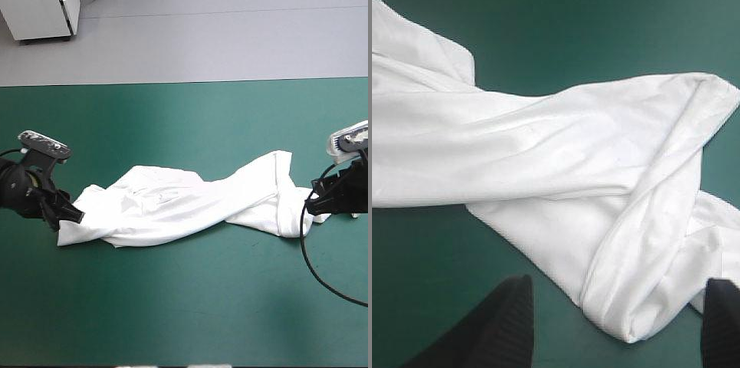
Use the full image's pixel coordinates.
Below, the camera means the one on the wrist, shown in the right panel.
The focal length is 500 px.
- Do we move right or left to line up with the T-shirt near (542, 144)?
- Left, that's it.
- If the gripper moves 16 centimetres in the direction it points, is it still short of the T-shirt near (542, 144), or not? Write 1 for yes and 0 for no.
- 1
